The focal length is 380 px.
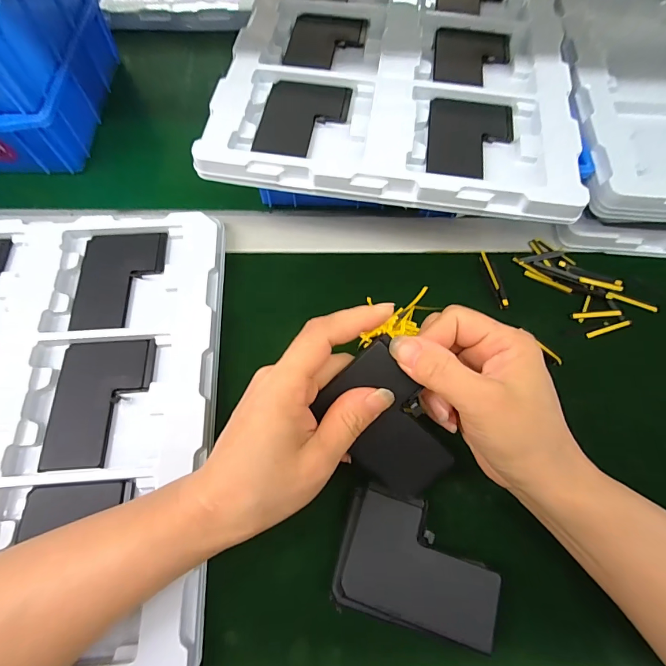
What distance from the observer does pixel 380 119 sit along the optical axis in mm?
290

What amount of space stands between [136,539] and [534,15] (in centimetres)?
52.3

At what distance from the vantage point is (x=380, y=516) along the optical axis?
23.7 centimetres

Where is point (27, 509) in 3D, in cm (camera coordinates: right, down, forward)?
(-19.3, 11.2, 23.9)

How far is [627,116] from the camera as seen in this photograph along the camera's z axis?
32.0cm

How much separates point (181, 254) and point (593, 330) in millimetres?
343

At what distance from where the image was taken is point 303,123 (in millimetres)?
297

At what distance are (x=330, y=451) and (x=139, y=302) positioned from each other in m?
0.207

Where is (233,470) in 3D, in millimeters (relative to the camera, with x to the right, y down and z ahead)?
(-48, 66, 182)

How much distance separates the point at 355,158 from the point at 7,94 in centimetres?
27.3

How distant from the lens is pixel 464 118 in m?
0.299

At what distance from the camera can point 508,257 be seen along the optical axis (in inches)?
13.08

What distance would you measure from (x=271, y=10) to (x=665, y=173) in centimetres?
36.2

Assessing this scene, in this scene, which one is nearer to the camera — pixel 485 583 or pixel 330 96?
pixel 485 583

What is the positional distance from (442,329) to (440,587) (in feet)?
0.497

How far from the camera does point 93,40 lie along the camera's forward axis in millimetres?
376

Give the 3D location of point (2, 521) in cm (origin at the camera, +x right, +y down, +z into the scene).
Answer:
(-20.5, 11.7, 23.4)

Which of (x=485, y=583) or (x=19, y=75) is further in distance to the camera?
(x=19, y=75)

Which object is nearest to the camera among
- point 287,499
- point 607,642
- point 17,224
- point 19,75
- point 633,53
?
point 287,499

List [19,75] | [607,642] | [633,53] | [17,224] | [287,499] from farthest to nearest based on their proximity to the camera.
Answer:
[633,53]
[17,224]
[19,75]
[607,642]
[287,499]

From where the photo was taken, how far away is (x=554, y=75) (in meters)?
0.316

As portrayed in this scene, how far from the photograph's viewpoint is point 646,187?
28.9 centimetres

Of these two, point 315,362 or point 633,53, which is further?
point 633,53
